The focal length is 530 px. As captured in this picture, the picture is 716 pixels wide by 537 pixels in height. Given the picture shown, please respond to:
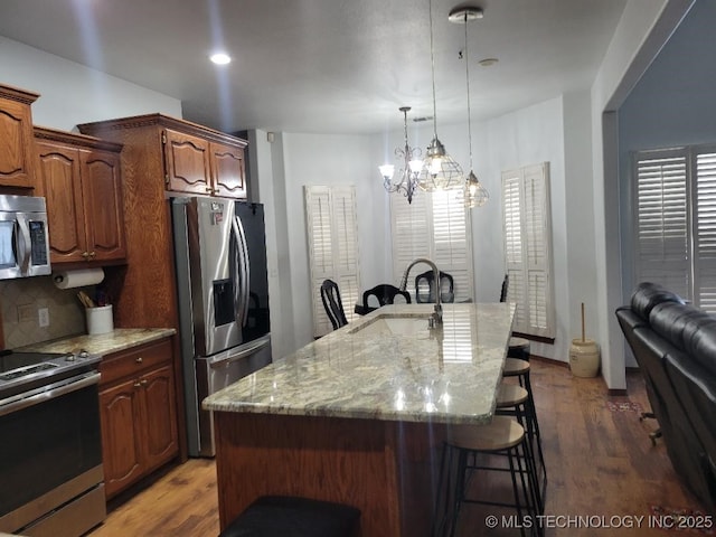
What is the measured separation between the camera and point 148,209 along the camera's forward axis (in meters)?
3.50

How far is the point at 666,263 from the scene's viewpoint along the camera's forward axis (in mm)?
5129

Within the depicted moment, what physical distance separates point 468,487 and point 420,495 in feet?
3.32

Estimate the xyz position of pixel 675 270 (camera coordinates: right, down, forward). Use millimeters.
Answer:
(3048, 16, 5109)

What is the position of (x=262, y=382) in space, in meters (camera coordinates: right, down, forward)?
(-0.36, 0.42, 1.98)

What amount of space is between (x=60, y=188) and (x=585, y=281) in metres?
4.51

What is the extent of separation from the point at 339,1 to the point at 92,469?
2.75 metres

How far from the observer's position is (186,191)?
145 inches

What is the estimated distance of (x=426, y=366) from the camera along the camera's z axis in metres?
2.09

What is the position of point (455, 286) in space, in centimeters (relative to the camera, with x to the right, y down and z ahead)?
(119, 22, 644)

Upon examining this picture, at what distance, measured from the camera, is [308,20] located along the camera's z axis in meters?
3.05

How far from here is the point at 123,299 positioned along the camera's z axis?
3.60 m

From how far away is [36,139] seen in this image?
2.89 metres

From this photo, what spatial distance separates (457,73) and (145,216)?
260 cm

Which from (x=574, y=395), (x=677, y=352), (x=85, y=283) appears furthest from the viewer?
(x=574, y=395)

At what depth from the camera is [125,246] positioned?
355cm

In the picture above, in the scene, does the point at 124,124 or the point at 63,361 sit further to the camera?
the point at 124,124

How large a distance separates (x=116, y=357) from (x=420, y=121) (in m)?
4.29

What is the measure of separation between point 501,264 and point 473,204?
167 cm

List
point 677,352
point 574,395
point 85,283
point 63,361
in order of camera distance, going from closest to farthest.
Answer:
1. point 677,352
2. point 63,361
3. point 85,283
4. point 574,395

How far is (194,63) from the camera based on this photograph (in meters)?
3.62

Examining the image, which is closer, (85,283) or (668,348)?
(668,348)

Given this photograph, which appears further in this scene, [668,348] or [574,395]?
[574,395]
